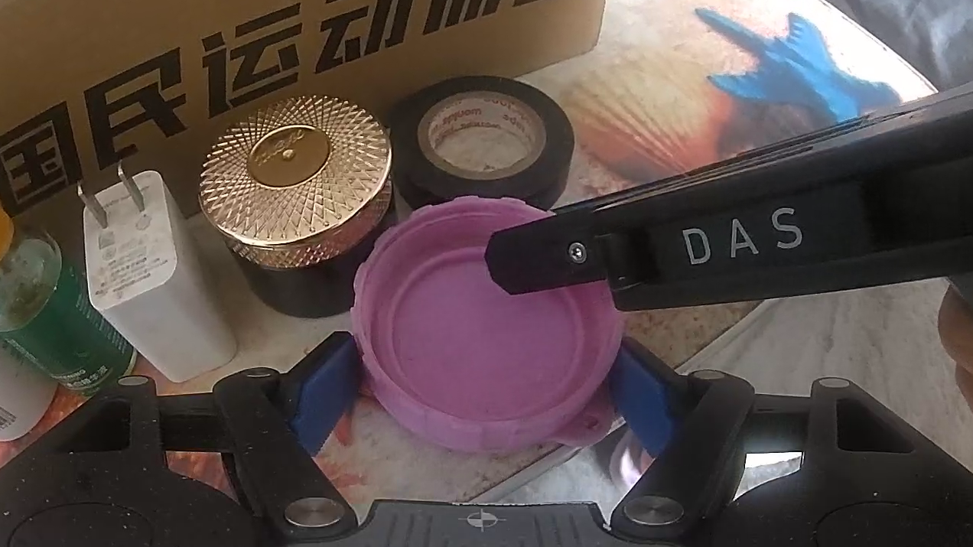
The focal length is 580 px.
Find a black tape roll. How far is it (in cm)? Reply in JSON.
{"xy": [483, 143], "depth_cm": 21.1}
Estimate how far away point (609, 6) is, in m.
0.286
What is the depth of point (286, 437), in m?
0.078
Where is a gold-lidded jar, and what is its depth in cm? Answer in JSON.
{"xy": [300, 196], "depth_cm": 14.5}
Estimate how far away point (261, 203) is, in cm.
14.3
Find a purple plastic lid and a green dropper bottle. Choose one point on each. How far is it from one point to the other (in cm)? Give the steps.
Purple plastic lid: pixel (483, 342), depth ≈ 13.9 cm
Green dropper bottle: pixel (30, 304), depth ≈ 11.3 cm
Difference in the image plane ≈ 11.8 cm
Depth difference = 13.9 − 11.3 = 2.6 cm
Total distance = √(difference in the image plane² + depth difference²) = √(11.8² + 2.6²) = 12.1 cm
